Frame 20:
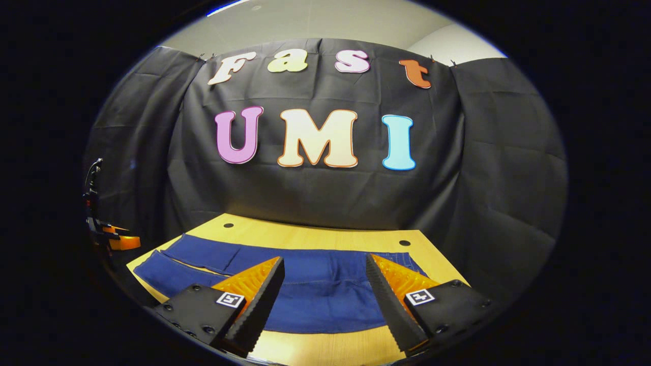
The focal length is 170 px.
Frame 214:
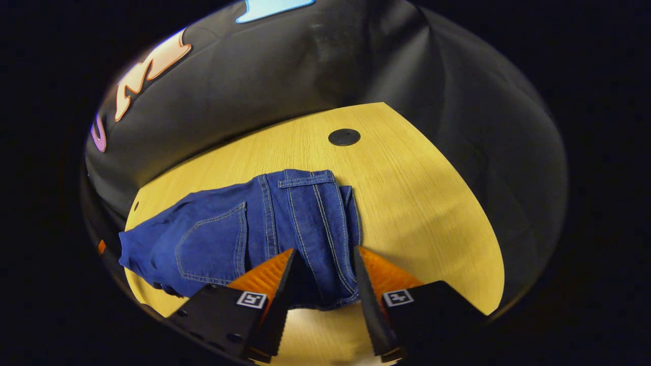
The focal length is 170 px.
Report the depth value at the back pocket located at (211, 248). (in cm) 13.7
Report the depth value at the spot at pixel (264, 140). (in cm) 29.9
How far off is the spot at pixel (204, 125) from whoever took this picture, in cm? 26.7
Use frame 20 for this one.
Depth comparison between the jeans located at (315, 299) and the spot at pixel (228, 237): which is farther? spot at pixel (228, 237)
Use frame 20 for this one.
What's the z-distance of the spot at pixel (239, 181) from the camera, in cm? 69.1
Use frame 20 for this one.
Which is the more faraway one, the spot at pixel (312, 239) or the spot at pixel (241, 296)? spot at pixel (312, 239)
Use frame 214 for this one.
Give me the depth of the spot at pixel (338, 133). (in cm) 26.5
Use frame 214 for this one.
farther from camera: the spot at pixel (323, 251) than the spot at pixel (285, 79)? nope
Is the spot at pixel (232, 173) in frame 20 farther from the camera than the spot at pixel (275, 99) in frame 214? yep
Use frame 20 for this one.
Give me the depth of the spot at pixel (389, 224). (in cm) 73.9
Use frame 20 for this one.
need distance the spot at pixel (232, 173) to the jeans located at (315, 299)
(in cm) 68.0
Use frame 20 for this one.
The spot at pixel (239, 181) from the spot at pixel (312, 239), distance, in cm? 44.8
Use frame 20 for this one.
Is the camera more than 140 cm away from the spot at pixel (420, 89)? nope
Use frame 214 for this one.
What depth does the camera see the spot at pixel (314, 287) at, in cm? 11.1
